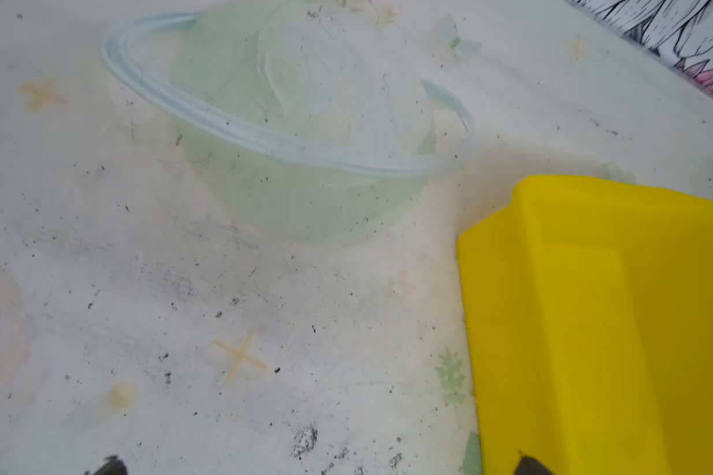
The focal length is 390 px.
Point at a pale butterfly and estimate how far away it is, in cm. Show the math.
Position in the image: (462, 48)
Edges: (438, 21), (473, 55)
Size in the image = √((473 - 438)² + (55 - 21)²) = 49 px
Real size ≈ 4.3 cm
Depth = focal length × real size / size in the image = 390 × 4.3 / 49 = 34.2 cm
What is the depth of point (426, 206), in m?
0.291
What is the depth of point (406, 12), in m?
0.339
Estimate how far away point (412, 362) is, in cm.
25.6
